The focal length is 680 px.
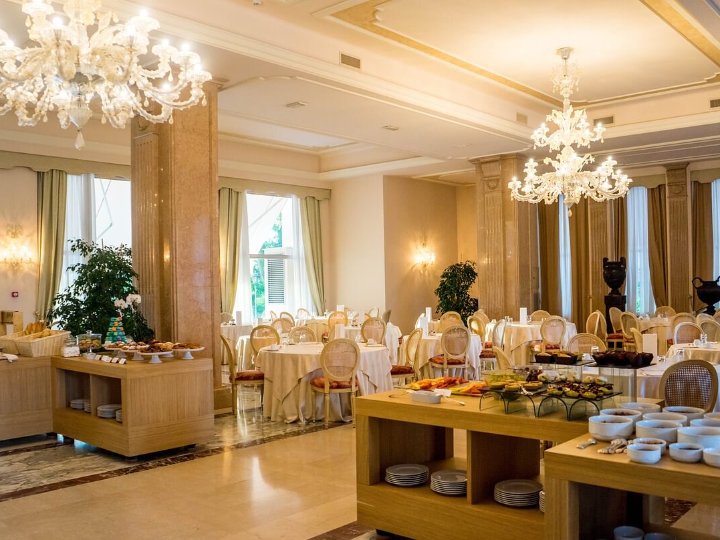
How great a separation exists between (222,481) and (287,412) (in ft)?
7.91

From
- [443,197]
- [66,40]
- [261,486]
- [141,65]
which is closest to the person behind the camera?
[66,40]

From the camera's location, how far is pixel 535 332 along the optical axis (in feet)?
35.8

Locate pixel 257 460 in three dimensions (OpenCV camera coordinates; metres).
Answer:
(-0.92, 1.71, 6.07)

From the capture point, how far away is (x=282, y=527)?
172 inches

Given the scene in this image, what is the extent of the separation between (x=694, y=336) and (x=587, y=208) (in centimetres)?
776

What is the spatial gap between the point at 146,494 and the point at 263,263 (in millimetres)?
10237

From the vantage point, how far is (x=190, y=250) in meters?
7.30

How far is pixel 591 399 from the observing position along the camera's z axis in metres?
3.41

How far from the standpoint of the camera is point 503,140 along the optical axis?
38.5 feet

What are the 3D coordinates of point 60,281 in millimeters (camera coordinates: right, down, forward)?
(-5061, 198, 11304)

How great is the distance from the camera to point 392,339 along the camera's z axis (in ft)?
34.8

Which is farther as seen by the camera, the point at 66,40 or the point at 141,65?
the point at 141,65

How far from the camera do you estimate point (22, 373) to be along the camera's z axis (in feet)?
22.3

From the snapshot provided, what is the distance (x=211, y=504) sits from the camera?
4855 mm

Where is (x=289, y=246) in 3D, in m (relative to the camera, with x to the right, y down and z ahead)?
(-1.61, -0.53, 15.52)

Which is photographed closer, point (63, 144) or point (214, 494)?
point (214, 494)

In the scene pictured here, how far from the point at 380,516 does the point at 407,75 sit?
6.60 meters

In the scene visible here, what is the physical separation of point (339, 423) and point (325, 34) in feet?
14.8

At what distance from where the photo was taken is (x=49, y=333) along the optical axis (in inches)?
282

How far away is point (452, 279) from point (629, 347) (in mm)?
5675

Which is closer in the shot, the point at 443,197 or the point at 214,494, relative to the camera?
the point at 214,494

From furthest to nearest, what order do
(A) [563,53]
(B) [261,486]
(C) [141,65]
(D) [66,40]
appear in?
(A) [563,53], (C) [141,65], (B) [261,486], (D) [66,40]
